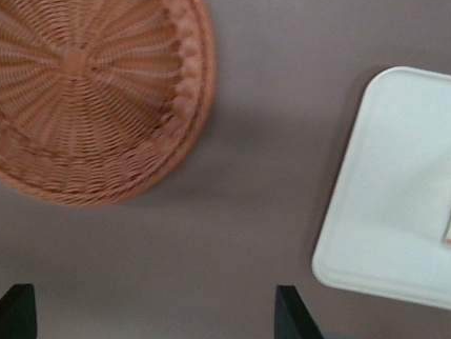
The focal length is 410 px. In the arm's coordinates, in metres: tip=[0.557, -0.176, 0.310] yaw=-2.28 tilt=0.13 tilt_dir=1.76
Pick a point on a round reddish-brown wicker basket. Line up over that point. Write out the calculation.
Round reddish-brown wicker basket: at (69, 50)
Going straight down, the gripper lands at: (198, 134)
Gap right in the picture ≈ -0.136 m
Gap up in the picture ≈ 0.093 m
Picture right, in the arm's axes = (cos(yaw), sin(yaw)) = (cos(-2.28), sin(-2.28)) = (-0.651, -0.759)
Picture up, in the arm's axes = (-sin(yaw), cos(yaw)) = (0.759, -0.651)
Move = gap right × picture right + gap up × picture up = -0.136 × (-0.651, -0.759) + 0.093 × (0.759, -0.651) = (0.159, 0.043) m
New position = tip + move = (0.557, -0.176) + (0.159, 0.043) = (0.716, -0.133) m
Distance to move = √(0.159² + 0.043²) = 0.165 m
Already lined up (within 0.02 m)? 0.165 ≥ 0.02, so no
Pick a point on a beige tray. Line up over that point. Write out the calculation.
Beige tray: at (385, 186)
Going straight down, the gripper lands at: (198, 134)
Gap right in the picture ≈ 0.210 m
Gap up in the picture ≈ -0.058 m
Picture right, in the arm's axes = (cos(yaw), sin(yaw)) = (cos(-2.28), sin(-2.28)) = (-0.651, -0.759)
Picture up, in the arm's axes = (-sin(yaw), cos(yaw)) = (0.759, -0.651)
Move = gap right × picture right + gap up × picture up = 0.210 × (-0.651, -0.759) + (-0.058) × (0.759, -0.651) = (-0.181, -0.122) m
New position = tip + move = (0.557, -0.176) + (-0.181, -0.122) = (0.376, -0.298) m
Distance to move = √((-0.181)² + (-0.122)²) = 0.218 m
Already lined up (within 0.02 m)? 0.218 ≥ 0.02, so no
